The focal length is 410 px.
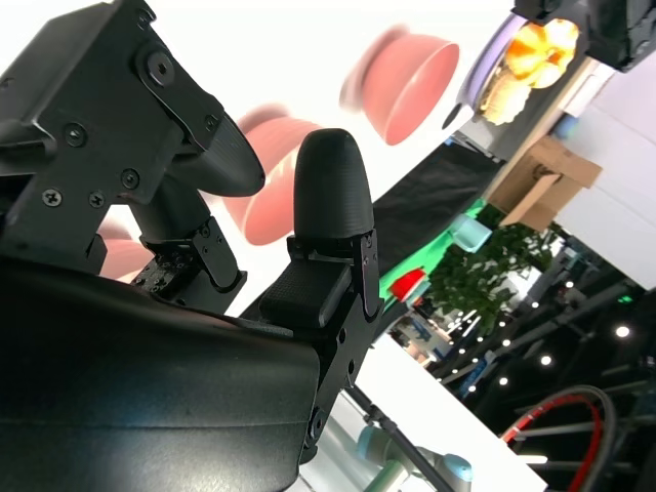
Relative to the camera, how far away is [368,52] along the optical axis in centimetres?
38.8

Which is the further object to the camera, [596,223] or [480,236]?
[596,223]

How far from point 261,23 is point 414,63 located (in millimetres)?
150

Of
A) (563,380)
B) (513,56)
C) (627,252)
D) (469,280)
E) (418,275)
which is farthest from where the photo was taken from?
(563,380)

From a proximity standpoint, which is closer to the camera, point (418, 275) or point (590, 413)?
point (418, 275)

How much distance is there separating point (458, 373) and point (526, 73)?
16.694 ft

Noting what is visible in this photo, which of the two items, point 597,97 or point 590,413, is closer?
point 597,97

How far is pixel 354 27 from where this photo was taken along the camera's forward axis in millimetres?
342

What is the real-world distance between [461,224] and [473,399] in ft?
15.75

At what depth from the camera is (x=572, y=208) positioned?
2.29 meters

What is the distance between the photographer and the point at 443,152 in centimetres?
107.2

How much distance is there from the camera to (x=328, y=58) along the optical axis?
0.35m

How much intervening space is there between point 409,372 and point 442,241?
3.991 feet

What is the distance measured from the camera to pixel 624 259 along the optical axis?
2244 millimetres

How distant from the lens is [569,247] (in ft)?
15.89

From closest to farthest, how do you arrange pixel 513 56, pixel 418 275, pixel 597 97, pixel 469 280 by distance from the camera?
pixel 513 56
pixel 418 275
pixel 597 97
pixel 469 280

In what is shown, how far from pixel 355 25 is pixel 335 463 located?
2962 millimetres

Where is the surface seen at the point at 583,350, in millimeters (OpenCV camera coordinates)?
(2776, 1114, 4392)

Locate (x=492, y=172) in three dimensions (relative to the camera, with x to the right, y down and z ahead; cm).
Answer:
(43.6, -20.5, 108.7)

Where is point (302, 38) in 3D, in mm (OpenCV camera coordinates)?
(-21, -158, 303)

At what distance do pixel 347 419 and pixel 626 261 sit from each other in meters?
2.01

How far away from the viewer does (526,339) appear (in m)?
4.89

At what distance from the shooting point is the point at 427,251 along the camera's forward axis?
1014 millimetres
